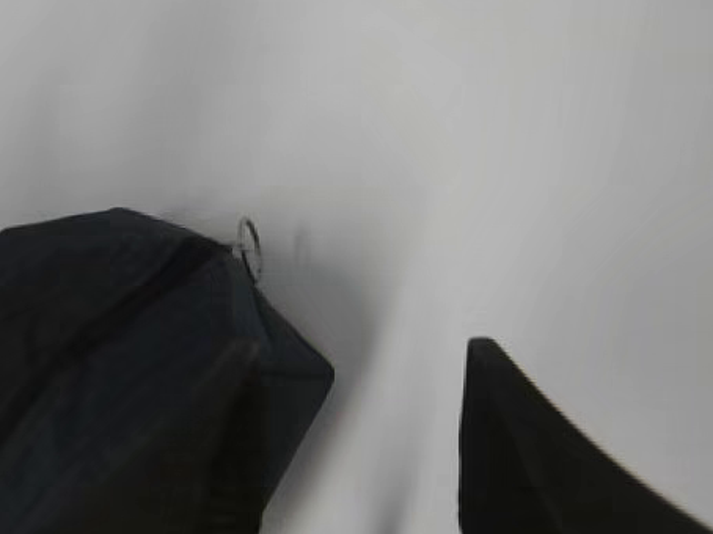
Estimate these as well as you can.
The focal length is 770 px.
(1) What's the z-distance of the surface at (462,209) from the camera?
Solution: Approximately 390 millimeters.
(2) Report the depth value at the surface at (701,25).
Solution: Approximately 388 millimeters.
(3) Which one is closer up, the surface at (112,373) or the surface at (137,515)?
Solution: The surface at (137,515).
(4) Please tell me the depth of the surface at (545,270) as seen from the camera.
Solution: Approximately 382 millimeters.
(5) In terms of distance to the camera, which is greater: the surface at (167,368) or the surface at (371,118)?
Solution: The surface at (371,118).
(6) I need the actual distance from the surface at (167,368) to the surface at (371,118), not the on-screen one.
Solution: Approximately 201 millimeters.
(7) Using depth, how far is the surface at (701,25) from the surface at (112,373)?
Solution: Approximately 329 millimeters.
